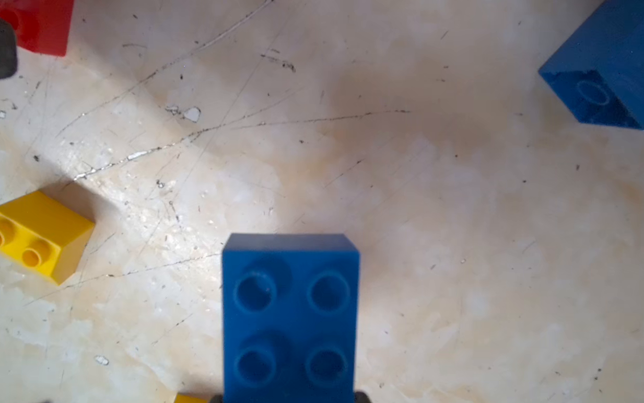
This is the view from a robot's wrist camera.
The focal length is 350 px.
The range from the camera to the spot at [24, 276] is 166 millimetres.
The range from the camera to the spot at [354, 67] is 159 millimetres.
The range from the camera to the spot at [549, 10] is 162 millimetres.
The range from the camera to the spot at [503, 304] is 198 millimetres.
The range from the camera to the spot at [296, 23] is 152 millimetres.
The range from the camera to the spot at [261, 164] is 165 millimetres.
